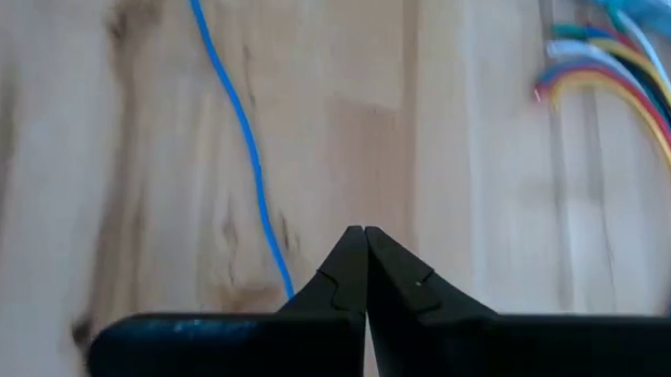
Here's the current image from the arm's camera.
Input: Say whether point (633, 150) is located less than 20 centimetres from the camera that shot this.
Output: No.
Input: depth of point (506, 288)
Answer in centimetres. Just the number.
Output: 19.5
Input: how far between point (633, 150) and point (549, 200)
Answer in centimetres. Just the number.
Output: 11.8
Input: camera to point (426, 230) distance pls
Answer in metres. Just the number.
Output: 0.175
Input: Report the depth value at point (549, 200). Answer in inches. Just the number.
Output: 8.7
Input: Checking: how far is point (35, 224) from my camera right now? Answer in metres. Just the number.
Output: 0.107
